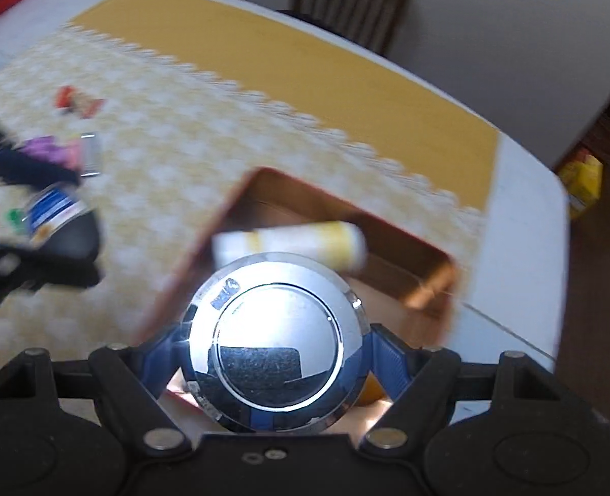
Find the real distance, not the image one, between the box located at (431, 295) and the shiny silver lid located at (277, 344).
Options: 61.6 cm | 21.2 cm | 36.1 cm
21.2 cm
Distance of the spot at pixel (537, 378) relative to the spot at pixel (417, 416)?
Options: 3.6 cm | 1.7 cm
3.6 cm
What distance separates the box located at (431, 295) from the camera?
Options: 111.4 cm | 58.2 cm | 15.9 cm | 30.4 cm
30.4 cm
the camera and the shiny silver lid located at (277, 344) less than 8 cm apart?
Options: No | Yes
No
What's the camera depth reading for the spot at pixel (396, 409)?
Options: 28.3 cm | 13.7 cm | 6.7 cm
6.7 cm
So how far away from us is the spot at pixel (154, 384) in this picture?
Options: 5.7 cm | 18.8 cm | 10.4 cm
10.4 cm
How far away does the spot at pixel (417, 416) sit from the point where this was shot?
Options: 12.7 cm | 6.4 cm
6.4 cm
